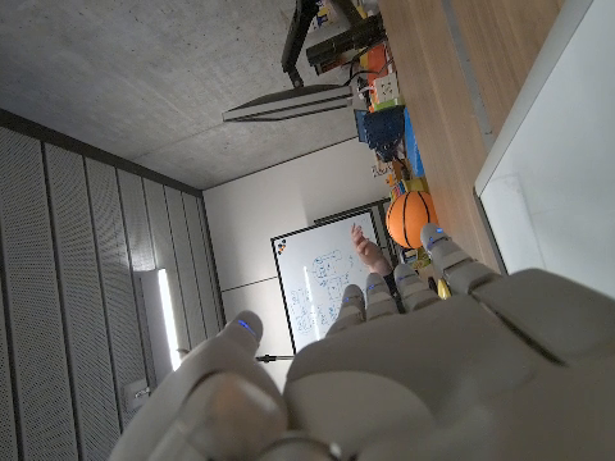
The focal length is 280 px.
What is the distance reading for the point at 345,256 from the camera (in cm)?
206.0

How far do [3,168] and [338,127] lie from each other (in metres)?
1.83

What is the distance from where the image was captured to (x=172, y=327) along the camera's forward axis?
177.0 centimetres

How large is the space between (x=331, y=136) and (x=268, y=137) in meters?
0.51

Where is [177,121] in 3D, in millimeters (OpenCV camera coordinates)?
(-736, -570, 1679)

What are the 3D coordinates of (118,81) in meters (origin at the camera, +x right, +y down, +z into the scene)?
(-0.834, -0.605, 1.327)

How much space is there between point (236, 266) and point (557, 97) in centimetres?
256.7

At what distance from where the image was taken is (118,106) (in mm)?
1481

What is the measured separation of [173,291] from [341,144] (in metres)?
1.68

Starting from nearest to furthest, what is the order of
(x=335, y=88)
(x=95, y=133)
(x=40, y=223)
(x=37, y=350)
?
1. (x=335, y=88)
2. (x=37, y=350)
3. (x=40, y=223)
4. (x=95, y=133)

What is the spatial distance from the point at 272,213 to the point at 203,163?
0.66 m

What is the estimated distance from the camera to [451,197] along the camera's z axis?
39.0cm

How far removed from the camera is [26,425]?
3.632 feet

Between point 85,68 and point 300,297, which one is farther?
point 300,297

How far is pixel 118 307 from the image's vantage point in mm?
1619

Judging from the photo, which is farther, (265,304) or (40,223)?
(265,304)

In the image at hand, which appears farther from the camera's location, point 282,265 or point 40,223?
point 282,265

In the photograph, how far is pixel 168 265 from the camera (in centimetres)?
207.3

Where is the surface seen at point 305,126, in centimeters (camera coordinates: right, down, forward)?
(-0.9, -67.5, 204.3)

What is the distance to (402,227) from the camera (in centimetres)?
58.0

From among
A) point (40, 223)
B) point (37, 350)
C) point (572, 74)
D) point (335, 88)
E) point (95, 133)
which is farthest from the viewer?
point (95, 133)

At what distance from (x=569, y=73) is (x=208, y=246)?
8.781 ft

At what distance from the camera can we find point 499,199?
9.15 inches
